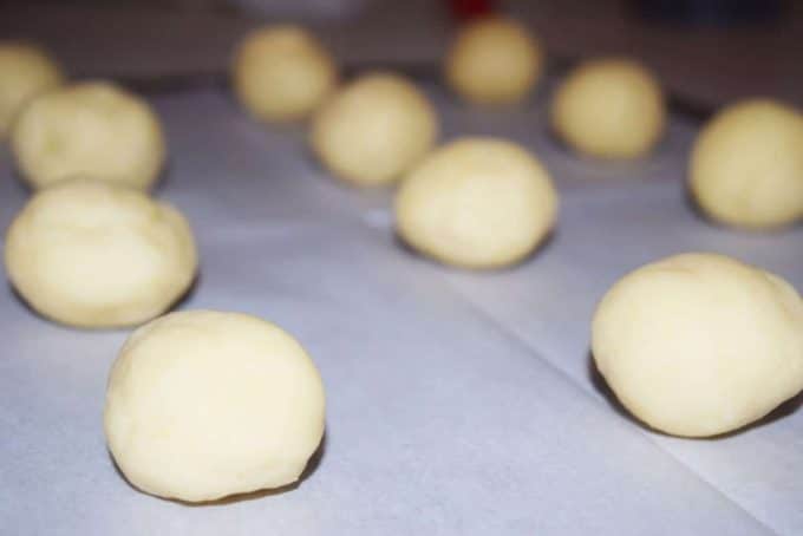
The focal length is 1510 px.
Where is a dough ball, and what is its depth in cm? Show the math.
Position in the image: (213, 405)
Opposite edges: (106, 410), (324, 403)
Size in pixels = sqrt((324 - 106)^2 + (410 - 403)^2) = 218 px
True size: about 4.9 cm
Distance = focal length * true size / size in pixels = 1510 * 4.9 / 218 = 33.9 cm
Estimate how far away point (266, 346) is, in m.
0.35
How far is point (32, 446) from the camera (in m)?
0.36
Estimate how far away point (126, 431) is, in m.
0.34
